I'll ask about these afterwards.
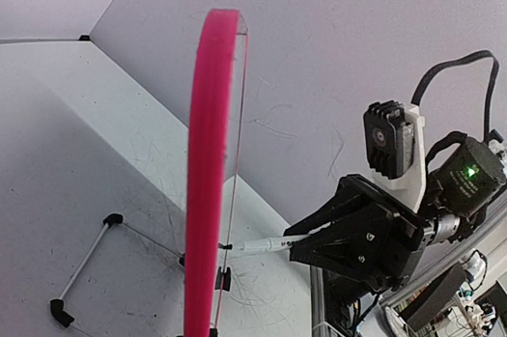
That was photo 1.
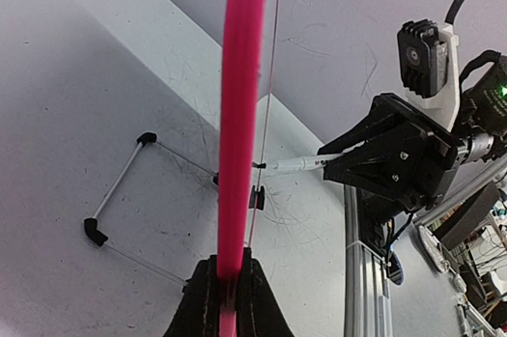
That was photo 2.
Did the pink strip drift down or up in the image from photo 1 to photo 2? up
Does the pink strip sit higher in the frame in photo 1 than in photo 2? no
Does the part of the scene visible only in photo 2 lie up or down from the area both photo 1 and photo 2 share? down
